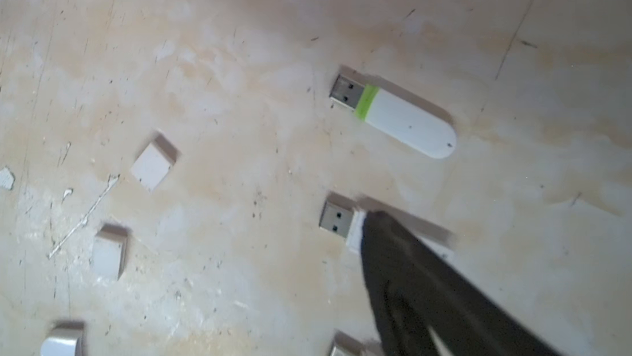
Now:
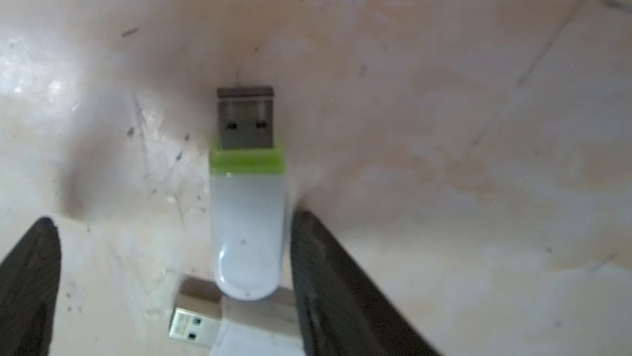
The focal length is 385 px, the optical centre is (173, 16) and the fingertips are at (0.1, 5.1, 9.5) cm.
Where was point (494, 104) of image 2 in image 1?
[486, 88]
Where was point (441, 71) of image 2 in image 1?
[457, 69]
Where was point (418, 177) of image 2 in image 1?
[457, 128]
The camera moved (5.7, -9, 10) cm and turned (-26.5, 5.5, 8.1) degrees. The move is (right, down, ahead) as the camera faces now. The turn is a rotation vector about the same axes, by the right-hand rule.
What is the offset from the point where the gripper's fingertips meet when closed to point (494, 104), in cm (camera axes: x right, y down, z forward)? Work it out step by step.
Same point in image 1: (486, 88)
Lens distortion: small
Corrected for the turn = (486, 88) rotated by (26.5, -5.5, -8.1) degrees = (436, -134)
Disparity in y = -134 − 104 = -238 px
Pixels from centre = -134 − 16 = -150 px
Depth = (focal length × move down − pixels from centre × move ahead) / disparity = (385 × (-9) − (-150) × 10) / (-238) = (-3465 − (-1500)) / (-238) = -1965 / (-238) = 8.3 cm
Right of the camera ≈ 7.0 cm
Down from the camera ≈ 1.7 cm
From the fingertips = (right, down, depth) − fingertips = (7.0, 1.7, 8.3) − (0.1, 5.1, 9.5) = (6.9, -3.4, -1.2) cm
Between the fingers? no
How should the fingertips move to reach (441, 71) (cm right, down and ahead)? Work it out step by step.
Same point in image 1: (457, 69)
Lens distortion: small
Corrected for the turn = (457, 69) rotated by (26.5, -5.5, -8.1) degrees = (412, -151)
Disparity in y = -151 − 71 = -222 px
Pixels from centre = -151 − 16 = -167 px
Depth = (focal length × move down − pixels from centre × move ahead) / disparity = (385 × (-9) − (-167) × 10) / (-222) = (-3465 − (-1670)) / (-222) = -1795 / (-222) = 8.1 cm
Right of the camera = (x − centre x) × depth / focal length = (441 − 173) × 8.1 / 385 = 5.6 cm
Down from the camera = (y − centre y) × depth / focal length = (71 − 16) × 8.1 / 385 = 1.2 cm
From the fingertips = (right, down, depth) − fingertips = (5.6, 1.2, 8.1) − (0.1, 5.1, 9.5) = (5.5, -3.9, -1.4) cm
Between the fingers? no
